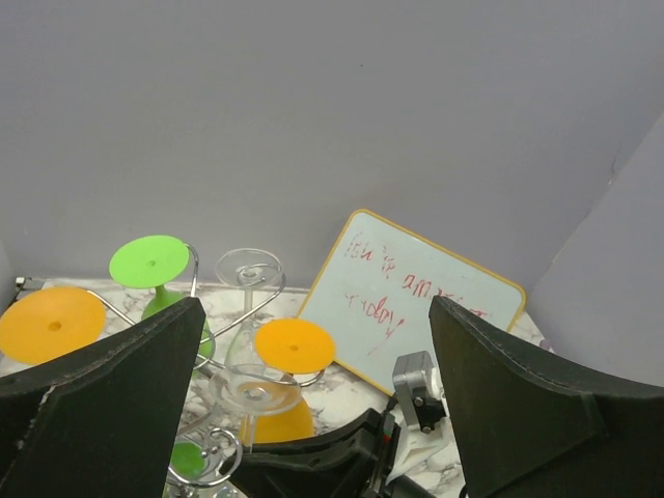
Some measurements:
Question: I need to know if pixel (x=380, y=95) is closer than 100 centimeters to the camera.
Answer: yes

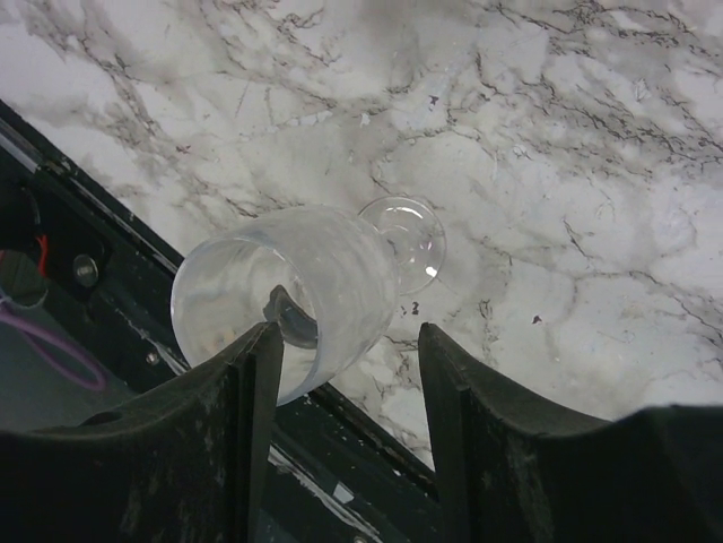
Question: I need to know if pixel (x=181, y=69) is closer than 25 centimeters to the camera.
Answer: no

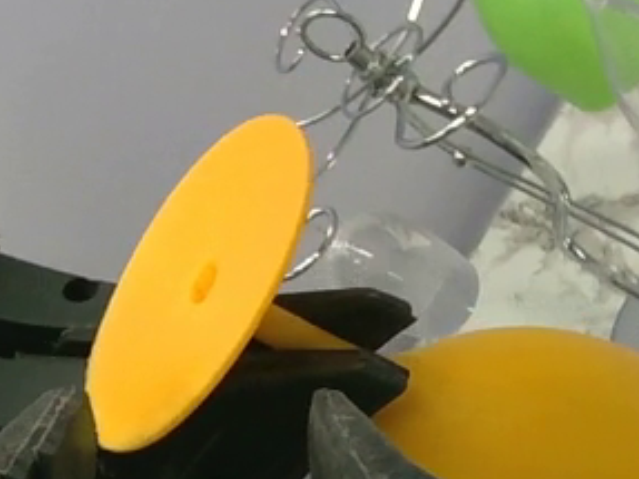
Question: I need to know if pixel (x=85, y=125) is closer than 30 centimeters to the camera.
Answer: no

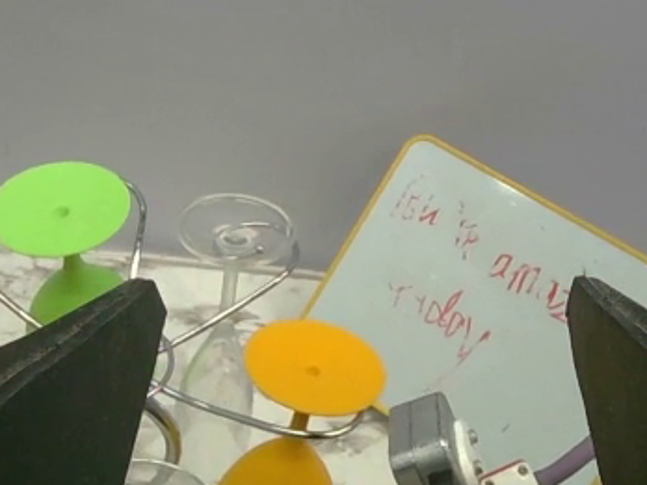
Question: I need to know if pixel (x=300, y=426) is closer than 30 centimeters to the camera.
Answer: no

